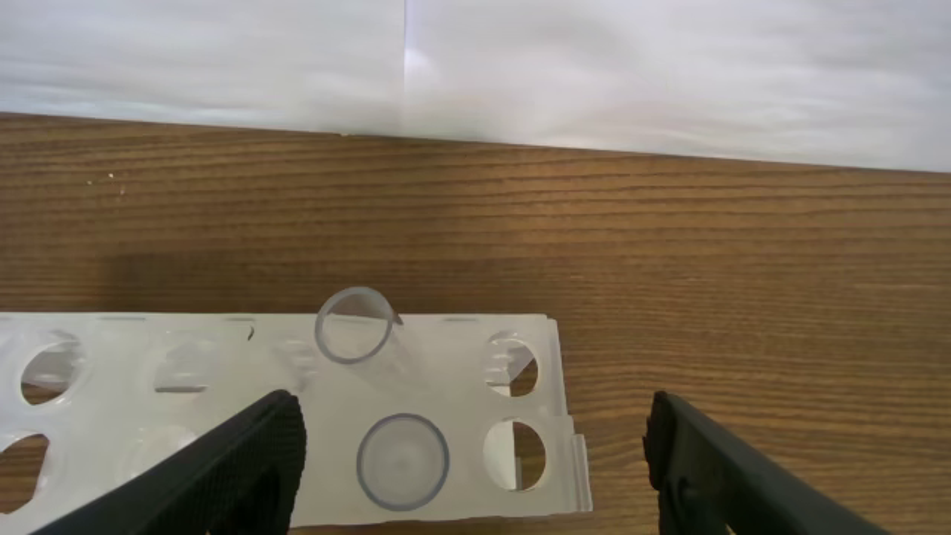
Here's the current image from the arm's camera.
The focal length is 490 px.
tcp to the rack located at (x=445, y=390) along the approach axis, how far 3cm
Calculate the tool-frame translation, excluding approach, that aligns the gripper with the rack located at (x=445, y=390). 1cm left, then 2cm down
